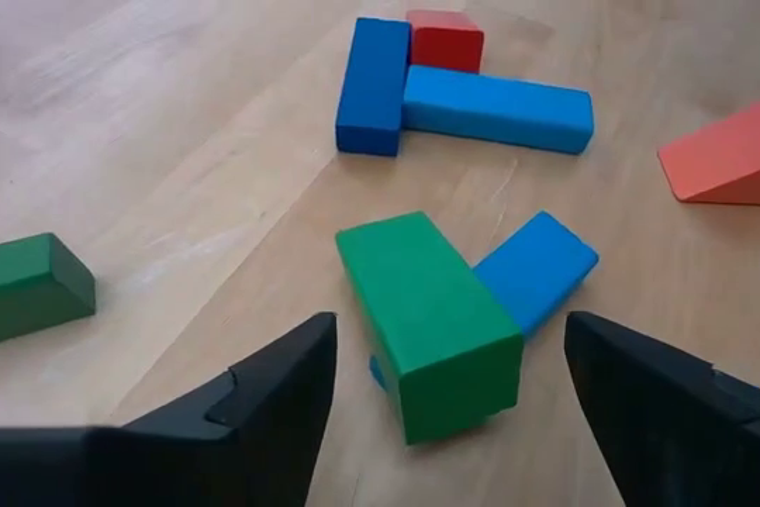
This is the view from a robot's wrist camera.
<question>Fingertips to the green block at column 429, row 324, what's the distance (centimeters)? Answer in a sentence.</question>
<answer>From the end effector fingertips to the green block at column 429, row 324 it is 0.6 centimeters.</answer>
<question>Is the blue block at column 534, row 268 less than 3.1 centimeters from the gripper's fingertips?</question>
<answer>no</answer>
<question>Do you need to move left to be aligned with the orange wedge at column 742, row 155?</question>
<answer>no</answer>
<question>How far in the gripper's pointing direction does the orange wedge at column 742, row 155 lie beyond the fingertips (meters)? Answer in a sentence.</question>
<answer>Moving straight along its axis, the tool tip reaches the level of the orange wedge at column 742, row 155 after 0.077 meters.</answer>
